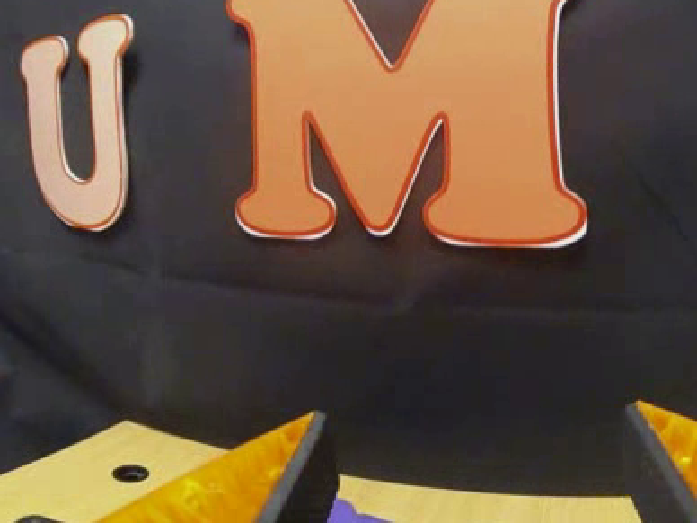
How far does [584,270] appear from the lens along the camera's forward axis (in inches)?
19.51

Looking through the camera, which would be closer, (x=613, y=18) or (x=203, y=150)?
(x=613, y=18)

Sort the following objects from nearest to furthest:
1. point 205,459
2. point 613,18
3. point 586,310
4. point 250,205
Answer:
point 613,18 → point 586,310 → point 250,205 → point 205,459

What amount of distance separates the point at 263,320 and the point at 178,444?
351 mm

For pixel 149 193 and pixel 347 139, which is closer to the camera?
pixel 347 139

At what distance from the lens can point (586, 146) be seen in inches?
17.74

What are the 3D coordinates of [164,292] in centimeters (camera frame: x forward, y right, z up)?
(71.6, -23.7, -4.9)

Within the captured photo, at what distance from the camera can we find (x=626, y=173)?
0.447 m

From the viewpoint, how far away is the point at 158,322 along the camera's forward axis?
0.743m

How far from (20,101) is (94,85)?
0.192 metres

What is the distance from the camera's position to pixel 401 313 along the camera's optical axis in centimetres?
58.7

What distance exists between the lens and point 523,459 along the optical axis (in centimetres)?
62.4

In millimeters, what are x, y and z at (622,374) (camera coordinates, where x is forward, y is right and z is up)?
(527, 269, -139)

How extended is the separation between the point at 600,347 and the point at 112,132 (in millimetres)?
623

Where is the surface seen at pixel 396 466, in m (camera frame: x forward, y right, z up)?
(0.704, 0.050, -0.302)

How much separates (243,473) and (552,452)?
57.4 centimetres

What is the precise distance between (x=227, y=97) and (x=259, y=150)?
74mm

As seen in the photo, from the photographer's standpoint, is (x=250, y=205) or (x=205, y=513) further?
(x=250, y=205)

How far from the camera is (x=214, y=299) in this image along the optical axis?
2.246 ft

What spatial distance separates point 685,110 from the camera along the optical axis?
1.338 ft

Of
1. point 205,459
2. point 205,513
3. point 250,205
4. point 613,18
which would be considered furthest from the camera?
point 205,459

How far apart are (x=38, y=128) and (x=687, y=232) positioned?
0.826 metres

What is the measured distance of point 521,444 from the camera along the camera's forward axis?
61.4 cm
